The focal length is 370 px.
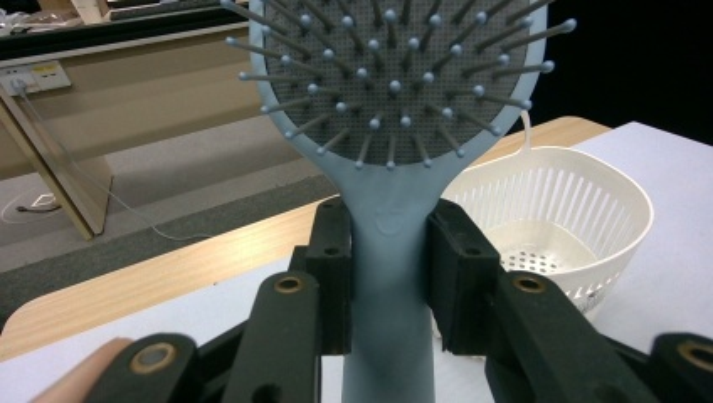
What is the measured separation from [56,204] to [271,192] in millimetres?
1099

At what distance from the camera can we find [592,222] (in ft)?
0.939

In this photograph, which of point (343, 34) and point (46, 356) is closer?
point (343, 34)

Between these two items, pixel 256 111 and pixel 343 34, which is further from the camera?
pixel 256 111

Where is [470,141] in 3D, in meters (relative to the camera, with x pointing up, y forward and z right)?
(0.014, 0.085, 0.026)

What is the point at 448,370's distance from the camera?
0.856 ft

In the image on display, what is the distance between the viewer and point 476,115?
83 mm

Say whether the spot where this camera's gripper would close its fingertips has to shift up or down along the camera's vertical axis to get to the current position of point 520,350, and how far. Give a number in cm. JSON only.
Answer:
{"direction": "down", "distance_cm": 1.7}

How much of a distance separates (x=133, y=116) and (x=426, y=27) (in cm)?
161.0

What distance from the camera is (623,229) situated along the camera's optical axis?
0.254 metres

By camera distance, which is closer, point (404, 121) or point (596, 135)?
point (404, 121)

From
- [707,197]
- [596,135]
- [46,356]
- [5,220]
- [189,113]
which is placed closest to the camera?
[46,356]

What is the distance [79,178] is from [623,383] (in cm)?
194.6

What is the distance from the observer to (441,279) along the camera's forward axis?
86 millimetres

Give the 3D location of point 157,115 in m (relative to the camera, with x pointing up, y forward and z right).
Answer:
(0.343, 1.436, -0.790)

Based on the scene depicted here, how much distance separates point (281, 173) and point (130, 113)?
0.712 metres

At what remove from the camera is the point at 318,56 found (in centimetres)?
8.2

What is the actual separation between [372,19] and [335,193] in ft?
5.324

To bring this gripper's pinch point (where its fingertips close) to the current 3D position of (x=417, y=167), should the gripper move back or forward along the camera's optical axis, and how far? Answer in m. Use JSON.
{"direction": "back", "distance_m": 0.026}

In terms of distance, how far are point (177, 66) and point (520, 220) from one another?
1.426m

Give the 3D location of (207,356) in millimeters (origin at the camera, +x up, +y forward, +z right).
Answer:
(-27, 64, -26)

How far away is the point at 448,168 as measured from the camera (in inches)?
3.45

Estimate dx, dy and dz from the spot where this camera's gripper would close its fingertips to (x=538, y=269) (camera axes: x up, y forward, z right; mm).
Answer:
(-53, 208, 152)

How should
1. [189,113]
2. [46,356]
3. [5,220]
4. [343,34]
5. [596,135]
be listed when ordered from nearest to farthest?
[343,34] < [46,356] < [596,135] < [189,113] < [5,220]

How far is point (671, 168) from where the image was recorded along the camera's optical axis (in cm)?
43.7

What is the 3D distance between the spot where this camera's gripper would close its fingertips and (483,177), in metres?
0.214

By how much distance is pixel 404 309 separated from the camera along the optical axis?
94 mm
